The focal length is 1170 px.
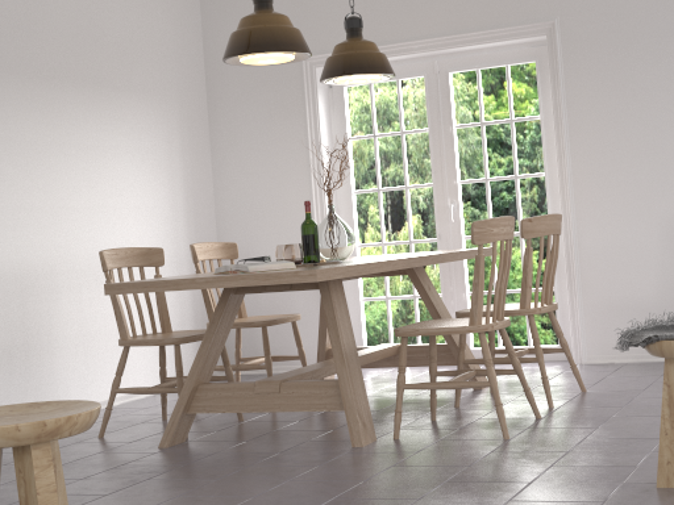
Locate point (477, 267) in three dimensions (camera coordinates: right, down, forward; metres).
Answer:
(0.58, 0.06, 4.80)

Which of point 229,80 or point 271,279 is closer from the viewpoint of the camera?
point 271,279

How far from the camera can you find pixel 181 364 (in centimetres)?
553

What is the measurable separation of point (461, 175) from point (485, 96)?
0.53 meters

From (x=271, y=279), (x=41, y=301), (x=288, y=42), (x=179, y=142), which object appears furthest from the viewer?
(x=179, y=142)

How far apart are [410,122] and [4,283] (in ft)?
9.26

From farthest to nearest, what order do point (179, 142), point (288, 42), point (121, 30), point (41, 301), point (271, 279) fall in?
point (179, 142) > point (121, 30) > point (41, 301) > point (288, 42) > point (271, 279)

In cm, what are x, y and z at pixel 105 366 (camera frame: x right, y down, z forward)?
(-132, 65, 685)

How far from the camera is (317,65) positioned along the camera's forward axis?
7670 millimetres

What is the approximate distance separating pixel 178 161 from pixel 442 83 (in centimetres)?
179

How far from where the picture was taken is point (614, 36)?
6792mm

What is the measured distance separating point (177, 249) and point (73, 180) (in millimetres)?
1085

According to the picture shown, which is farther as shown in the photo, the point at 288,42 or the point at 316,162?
the point at 316,162

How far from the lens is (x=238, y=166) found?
793cm

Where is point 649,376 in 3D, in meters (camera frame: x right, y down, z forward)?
(1.66, 0.66, 6.17)

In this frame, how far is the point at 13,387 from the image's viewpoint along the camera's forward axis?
6.15 meters

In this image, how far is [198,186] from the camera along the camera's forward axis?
7.85 m

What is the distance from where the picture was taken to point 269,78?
780 cm

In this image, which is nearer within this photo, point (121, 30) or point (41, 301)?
point (41, 301)

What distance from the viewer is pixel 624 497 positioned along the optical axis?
3.57 meters

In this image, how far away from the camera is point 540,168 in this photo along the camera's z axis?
23.8 ft

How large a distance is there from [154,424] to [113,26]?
8.28 ft

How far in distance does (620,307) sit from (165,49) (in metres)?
3.32
